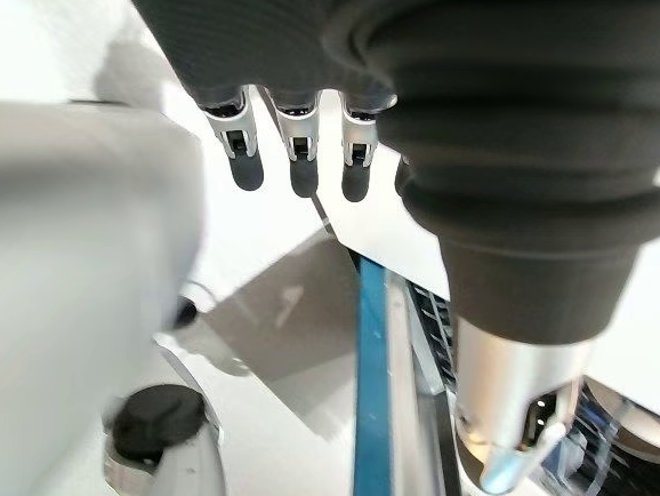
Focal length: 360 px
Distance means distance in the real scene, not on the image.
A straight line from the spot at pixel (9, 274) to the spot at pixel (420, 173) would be 22.4 cm long.
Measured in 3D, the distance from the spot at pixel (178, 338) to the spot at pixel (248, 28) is 76.4 cm.
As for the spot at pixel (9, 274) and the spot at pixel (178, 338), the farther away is the spot at pixel (178, 338).
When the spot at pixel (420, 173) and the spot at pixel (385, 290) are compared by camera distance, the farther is the spot at pixel (385, 290).
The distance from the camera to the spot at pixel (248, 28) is 7.1 cm.
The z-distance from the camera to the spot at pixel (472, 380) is 7.4 cm.
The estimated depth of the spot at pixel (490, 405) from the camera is 7.3 cm.
